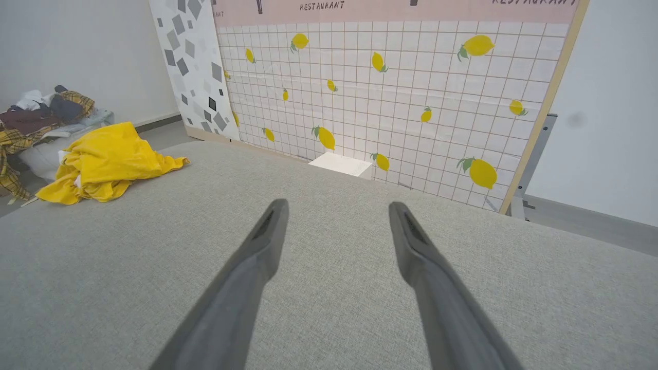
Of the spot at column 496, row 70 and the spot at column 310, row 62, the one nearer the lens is the spot at column 496, row 70.
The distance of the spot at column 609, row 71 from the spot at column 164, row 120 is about 238.8 cm.
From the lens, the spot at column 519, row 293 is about 25.4 cm away.
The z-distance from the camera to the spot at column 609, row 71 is 67.3 cm.
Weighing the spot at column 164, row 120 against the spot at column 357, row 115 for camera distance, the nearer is the spot at column 357, row 115.
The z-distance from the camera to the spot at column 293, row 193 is 41.1 cm.
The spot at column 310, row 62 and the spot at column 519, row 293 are 94.2 cm apart.
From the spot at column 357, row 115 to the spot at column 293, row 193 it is 62.7 cm.
